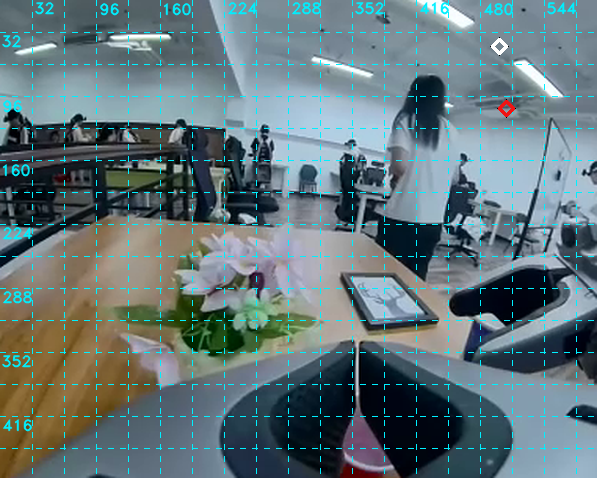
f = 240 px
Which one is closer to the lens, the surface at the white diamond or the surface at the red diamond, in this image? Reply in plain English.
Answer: The surface at the white diamond, it seems.
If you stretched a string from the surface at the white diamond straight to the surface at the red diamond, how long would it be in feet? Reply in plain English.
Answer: Best guess: 6.2ft.
